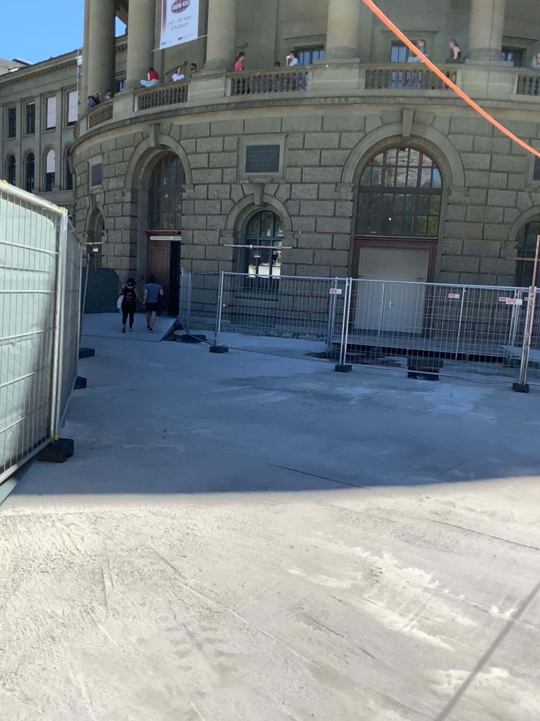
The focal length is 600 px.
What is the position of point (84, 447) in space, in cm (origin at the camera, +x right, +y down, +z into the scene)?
(-150, 72, 481)

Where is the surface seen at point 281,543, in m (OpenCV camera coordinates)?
(0.06, 1.09, 3.52)

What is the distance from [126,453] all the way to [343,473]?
69.7 inches

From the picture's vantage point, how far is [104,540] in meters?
3.36

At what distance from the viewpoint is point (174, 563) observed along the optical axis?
10.3 ft

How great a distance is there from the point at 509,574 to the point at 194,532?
5.96ft

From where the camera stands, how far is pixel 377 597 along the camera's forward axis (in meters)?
2.97

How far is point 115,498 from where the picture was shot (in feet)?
13.3

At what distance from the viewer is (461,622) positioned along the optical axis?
2.80 meters

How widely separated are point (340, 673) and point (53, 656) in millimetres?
1119

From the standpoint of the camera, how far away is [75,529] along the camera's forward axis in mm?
3471

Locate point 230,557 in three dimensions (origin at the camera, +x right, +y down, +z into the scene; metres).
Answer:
(-0.22, 1.09, 3.28)

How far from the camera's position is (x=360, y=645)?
2.56 meters

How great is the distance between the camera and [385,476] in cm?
492

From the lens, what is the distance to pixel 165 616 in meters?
2.64

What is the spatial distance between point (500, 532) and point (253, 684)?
7.56 feet
